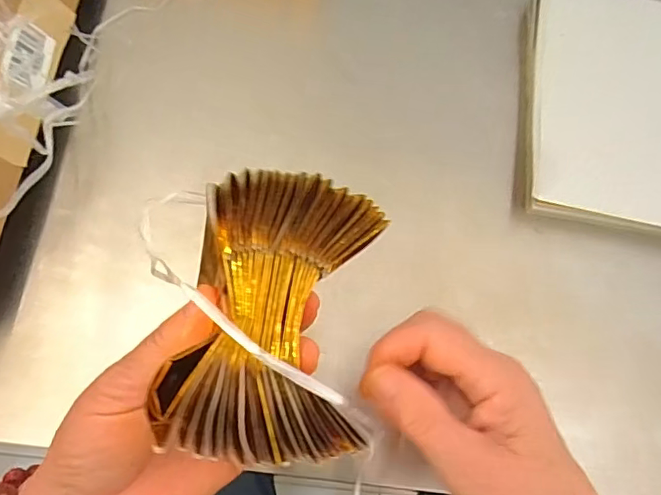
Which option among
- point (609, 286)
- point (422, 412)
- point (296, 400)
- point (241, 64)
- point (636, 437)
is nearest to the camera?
point (296, 400)

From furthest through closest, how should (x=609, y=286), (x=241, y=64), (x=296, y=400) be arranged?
(x=241, y=64)
(x=609, y=286)
(x=296, y=400)

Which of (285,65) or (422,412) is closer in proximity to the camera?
(422,412)

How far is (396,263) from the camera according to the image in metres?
0.358

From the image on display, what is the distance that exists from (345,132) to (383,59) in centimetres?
8.3

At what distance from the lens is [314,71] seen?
420 millimetres

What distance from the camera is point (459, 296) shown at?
1.148ft

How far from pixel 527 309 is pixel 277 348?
20.5cm

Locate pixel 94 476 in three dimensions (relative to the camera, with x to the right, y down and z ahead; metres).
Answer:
(-0.101, 0.098, 0.225)

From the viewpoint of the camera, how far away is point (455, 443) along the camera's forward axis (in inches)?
8.78

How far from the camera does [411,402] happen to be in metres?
0.230

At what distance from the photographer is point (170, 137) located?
1.294 ft

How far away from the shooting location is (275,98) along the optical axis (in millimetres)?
407

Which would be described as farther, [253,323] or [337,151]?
[337,151]

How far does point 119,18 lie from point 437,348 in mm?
365

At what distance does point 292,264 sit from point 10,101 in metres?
0.215

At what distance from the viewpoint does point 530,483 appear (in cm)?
21.8

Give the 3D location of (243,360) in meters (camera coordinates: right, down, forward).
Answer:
(-0.034, 0.044, 0.205)

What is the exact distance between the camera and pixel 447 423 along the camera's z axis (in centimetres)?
22.8

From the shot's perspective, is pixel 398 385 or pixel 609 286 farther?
pixel 609 286

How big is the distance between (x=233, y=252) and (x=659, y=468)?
296 millimetres

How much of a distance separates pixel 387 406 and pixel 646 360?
0.216m

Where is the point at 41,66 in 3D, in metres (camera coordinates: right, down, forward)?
(-0.203, -0.128, 0.370)
